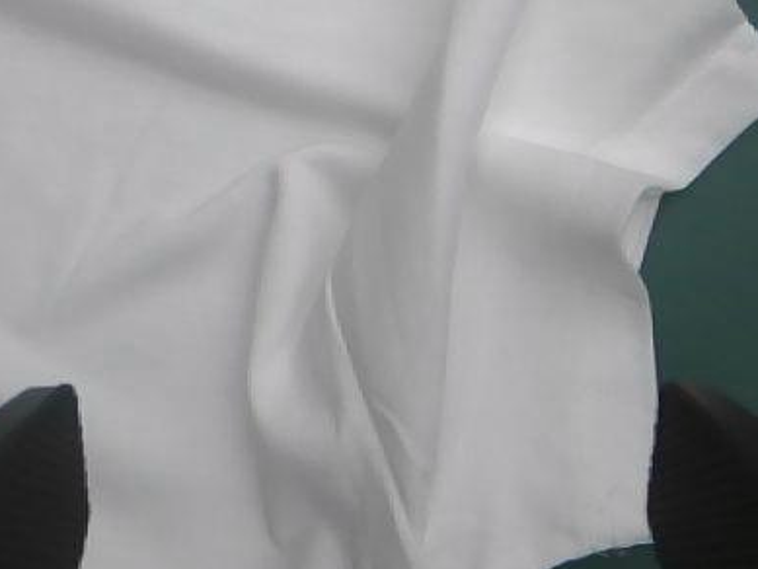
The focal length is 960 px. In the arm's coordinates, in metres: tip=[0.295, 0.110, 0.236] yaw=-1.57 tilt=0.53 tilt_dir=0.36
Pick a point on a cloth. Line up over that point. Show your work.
Cloth: pixel (264, 113)
Where the gripper would land: (461, 387)
Gap right in the picture ~ -0.060 m
Gap up in the picture ~ 0.079 m
Picture right, in the arm's axes = (cos(yaw), sin(yaw)) = (cos(-1.57), sin(-1.57)) = (0.001, -1.000)
Picture up, in the arm's axes = (-sin(yaw), cos(yaw)) = (1.000, 0.001)
Move = gap right * picture right + gap up * picture up = -0.060 * (0.001, -1.000) + 0.079 * (1.000, 0.001) = (0.079, 0.060) m
Target = tip + move = (0.295, 0.110) + (0.079, 0.060) = (0.374, 0.170) m
Distance to move = sqrt(0.079**2 + 0.060**2) = 0.099 m
Already lined up (within 0.02 m)? 0.099 >= 0.02, so no
